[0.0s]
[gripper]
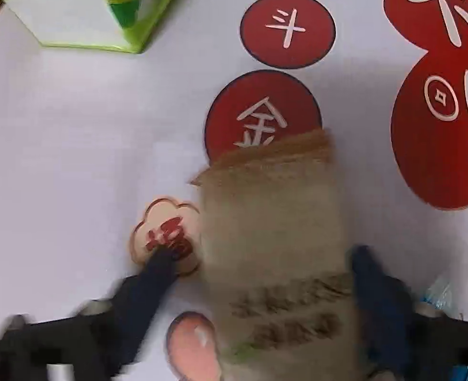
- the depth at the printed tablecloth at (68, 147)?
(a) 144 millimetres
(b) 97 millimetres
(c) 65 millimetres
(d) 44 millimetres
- (a)
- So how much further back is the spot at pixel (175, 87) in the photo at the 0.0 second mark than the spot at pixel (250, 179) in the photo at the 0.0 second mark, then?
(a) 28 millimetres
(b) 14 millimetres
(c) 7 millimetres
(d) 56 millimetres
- (a)
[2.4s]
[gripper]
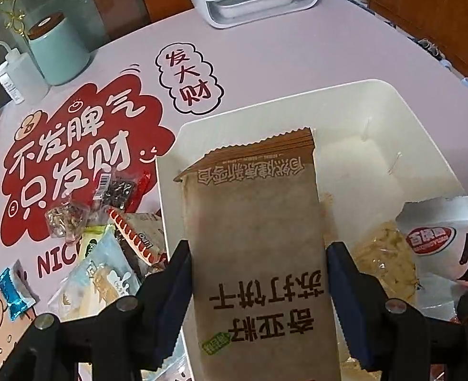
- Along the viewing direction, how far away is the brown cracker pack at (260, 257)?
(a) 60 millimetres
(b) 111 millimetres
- (b)
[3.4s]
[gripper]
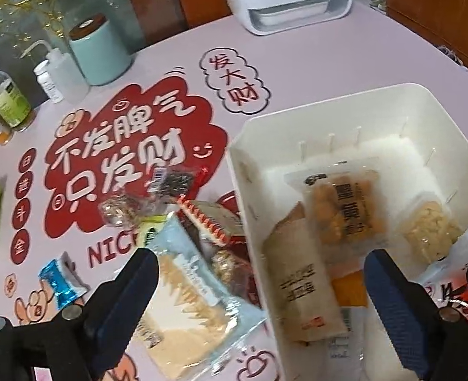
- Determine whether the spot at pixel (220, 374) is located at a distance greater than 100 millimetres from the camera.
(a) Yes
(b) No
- (a)
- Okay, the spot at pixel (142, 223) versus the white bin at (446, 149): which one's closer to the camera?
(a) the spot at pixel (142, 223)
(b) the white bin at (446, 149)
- (b)
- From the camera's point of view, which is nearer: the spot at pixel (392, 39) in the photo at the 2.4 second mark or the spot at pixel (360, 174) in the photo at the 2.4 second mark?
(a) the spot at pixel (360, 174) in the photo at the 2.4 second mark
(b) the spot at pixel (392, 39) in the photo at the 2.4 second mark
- (a)
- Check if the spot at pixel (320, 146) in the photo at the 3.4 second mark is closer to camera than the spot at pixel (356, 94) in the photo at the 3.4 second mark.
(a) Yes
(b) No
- (b)
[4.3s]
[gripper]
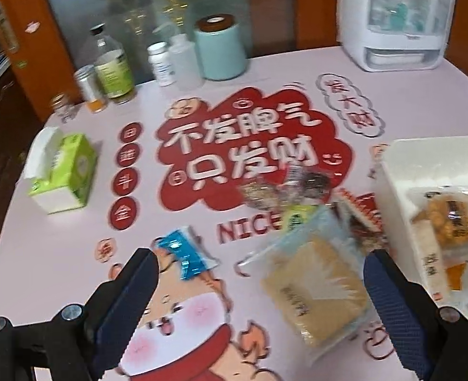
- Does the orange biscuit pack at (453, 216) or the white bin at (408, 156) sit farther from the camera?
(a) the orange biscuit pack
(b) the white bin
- (b)
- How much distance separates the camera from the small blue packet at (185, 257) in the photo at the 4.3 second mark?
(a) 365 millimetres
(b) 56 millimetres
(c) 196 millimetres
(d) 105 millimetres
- (a)
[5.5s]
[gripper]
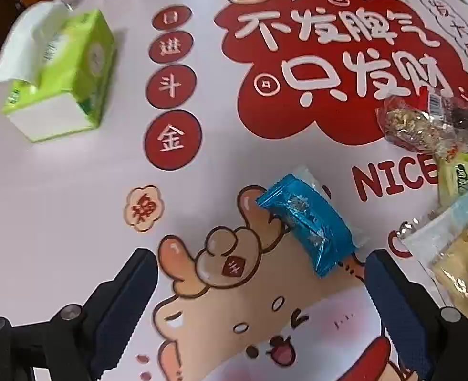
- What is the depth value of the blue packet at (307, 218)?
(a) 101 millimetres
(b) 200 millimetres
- (b)
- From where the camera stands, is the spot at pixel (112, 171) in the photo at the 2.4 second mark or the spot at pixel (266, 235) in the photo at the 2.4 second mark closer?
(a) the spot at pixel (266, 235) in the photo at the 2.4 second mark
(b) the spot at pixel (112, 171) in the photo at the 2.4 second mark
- (a)
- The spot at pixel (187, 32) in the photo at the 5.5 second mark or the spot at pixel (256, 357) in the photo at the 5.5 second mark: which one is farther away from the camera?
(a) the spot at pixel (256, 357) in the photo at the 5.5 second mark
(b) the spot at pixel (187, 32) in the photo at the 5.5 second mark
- (b)
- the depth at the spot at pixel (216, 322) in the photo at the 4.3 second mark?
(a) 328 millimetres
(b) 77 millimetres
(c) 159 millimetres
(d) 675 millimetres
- (a)
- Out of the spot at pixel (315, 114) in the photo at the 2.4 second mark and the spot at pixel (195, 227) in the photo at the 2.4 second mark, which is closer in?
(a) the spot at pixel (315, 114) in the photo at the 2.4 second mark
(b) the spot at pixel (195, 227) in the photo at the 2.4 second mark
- (b)
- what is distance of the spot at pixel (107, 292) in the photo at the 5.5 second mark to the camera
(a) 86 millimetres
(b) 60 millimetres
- (a)
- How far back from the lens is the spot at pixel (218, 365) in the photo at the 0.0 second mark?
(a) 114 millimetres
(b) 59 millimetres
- (a)
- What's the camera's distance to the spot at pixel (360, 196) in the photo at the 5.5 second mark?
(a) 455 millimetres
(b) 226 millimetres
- (b)
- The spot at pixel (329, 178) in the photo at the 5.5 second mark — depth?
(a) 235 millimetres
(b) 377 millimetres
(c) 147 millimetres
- (a)
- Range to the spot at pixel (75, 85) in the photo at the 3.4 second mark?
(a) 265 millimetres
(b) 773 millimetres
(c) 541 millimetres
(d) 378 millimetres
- (c)
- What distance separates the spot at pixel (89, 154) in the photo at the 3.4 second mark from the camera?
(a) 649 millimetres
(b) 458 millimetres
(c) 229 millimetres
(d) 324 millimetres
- (b)
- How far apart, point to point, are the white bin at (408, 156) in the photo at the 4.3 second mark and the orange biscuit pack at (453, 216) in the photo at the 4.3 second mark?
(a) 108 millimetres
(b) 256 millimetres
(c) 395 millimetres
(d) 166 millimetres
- (a)
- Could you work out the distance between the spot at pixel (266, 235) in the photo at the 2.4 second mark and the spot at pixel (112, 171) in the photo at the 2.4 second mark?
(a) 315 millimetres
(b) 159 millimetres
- (a)
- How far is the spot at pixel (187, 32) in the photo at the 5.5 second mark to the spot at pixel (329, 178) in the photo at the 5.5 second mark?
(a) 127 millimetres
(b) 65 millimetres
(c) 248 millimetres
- (c)
